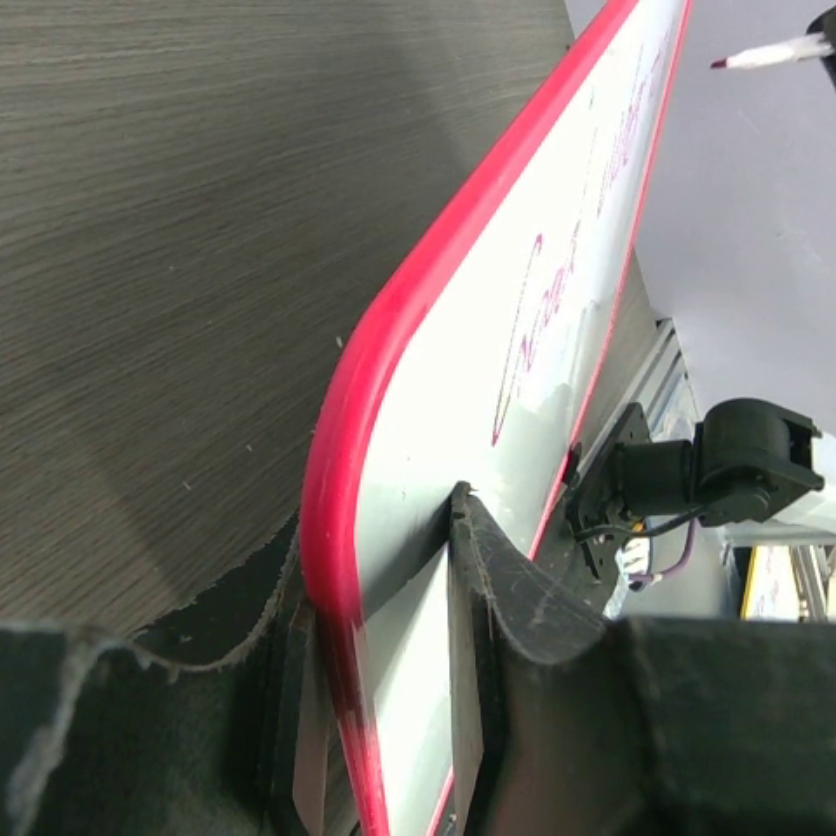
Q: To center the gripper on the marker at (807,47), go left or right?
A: Right.
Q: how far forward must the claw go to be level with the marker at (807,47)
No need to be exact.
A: Approximately 24 centimeters.
